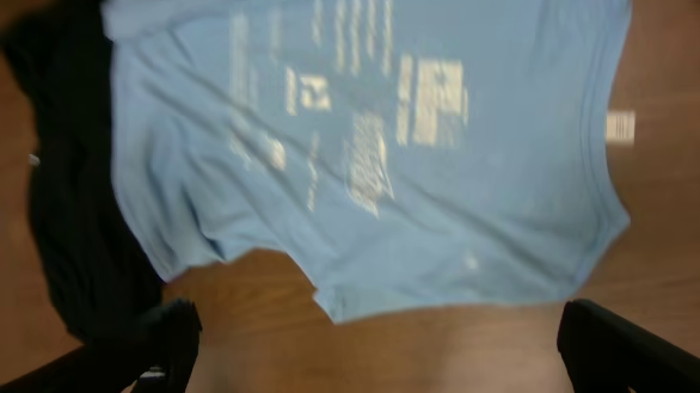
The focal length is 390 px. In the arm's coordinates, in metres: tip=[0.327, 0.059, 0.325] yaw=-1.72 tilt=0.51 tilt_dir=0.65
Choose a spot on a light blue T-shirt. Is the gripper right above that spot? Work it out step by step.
Light blue T-shirt: at (362, 102)
Going straight down, the gripper lands at: (501, 187)
Offset right in the image ≈ -0.162 m
Offset up in the image ≈ 0.093 m
Image right, in the arm's axes = (cos(yaw), sin(yaw)) = (cos(-1.72), sin(-1.72)) = (-0.149, -0.989)
Image up, in the arm's axes = (-sin(yaw), cos(yaw)) = (0.989, -0.149)
Move = offset right * image right + offset up * image up = -0.162 * (-0.149, -0.989) + 0.093 * (0.989, -0.149) = (0.116, 0.146) m
New position = tip + move = (0.327, 0.059) + (0.116, 0.146) = (0.443, 0.205) m
Distance to move = sqrt(0.116^2 + 0.146^2) = 0.186 m
Lined up (within 0.02 m)? 0.186 >= 0.02, so no
